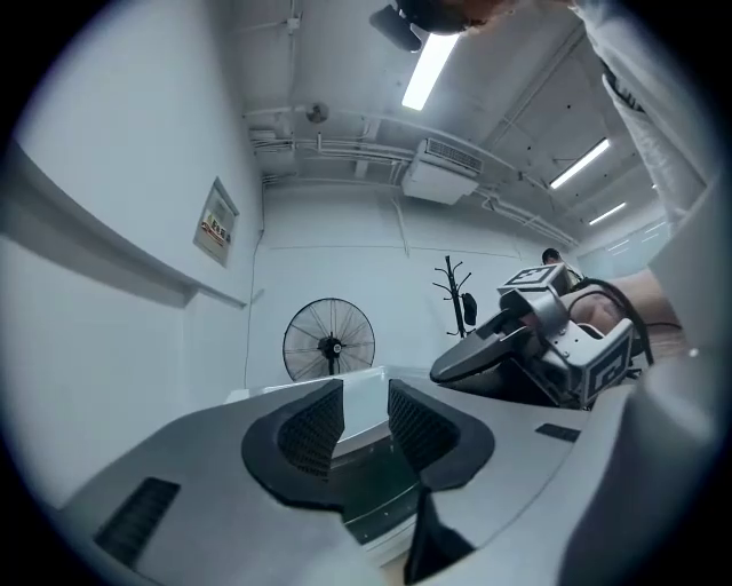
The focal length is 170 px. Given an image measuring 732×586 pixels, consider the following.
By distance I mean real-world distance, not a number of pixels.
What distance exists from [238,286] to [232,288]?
101mm

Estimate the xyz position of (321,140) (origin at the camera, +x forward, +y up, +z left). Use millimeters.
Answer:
(1499, 1697, 493)

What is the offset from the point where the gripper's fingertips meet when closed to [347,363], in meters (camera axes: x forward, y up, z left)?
(1.261, -0.535, 0.170)

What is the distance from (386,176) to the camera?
2.25m

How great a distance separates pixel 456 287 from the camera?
153.1 cm

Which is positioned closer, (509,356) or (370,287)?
(509,356)

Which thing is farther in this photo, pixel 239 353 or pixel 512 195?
pixel 512 195

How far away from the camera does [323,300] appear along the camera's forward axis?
53.47 inches

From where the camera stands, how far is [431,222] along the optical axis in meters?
2.32

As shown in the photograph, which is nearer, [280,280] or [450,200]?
[280,280]

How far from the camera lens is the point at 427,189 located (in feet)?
6.74

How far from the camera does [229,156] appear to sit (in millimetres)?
963

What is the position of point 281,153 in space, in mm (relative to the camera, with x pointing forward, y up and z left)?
(1526, 1593, 965)

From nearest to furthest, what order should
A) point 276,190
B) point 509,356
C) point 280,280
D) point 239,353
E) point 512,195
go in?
1. point 509,356
2. point 239,353
3. point 280,280
4. point 276,190
5. point 512,195

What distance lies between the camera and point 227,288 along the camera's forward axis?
45.26 inches

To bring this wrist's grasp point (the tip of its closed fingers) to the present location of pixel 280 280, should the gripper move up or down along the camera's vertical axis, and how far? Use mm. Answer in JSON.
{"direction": "up", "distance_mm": 182}

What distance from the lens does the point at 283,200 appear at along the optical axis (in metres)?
1.93

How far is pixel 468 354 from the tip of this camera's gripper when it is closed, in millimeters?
90

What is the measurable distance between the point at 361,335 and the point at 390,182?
2.17 meters

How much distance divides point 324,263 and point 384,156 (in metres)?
1.56

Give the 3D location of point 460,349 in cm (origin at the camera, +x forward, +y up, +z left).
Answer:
(15.4, -5.6, -9.4)

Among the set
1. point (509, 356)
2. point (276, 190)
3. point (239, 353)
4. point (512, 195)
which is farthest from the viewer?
point (512, 195)

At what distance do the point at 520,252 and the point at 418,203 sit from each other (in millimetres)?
2330

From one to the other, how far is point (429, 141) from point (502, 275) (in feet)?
7.39

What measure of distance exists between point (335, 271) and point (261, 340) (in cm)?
103.7

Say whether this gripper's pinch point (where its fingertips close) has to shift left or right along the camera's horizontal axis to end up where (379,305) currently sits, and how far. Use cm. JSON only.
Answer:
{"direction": "right", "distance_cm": 13.0}

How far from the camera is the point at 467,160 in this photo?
1.65 meters
